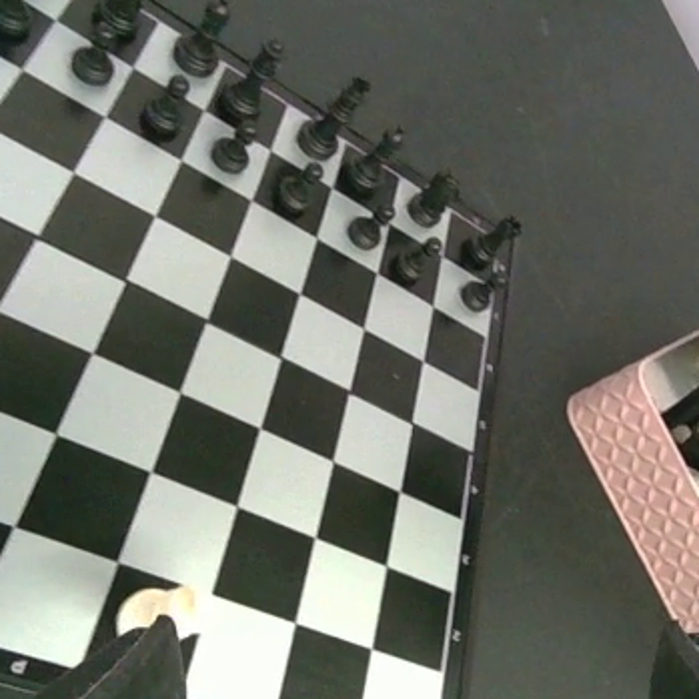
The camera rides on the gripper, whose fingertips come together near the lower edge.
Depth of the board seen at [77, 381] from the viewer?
Roughly 25.5 cm
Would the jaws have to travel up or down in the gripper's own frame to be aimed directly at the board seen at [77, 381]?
Down
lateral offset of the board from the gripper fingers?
Left 11.3 cm
